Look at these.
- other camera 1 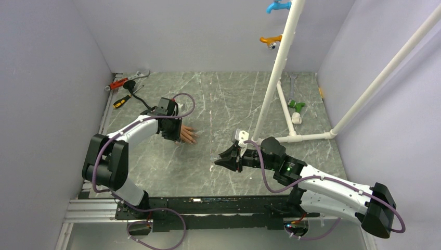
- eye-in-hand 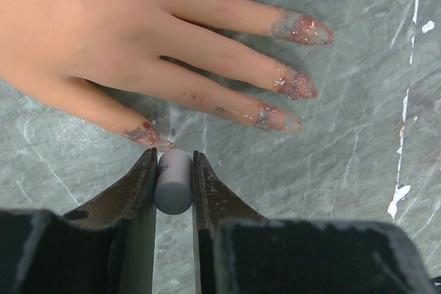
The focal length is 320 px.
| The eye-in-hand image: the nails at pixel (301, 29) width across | 1.3cm |
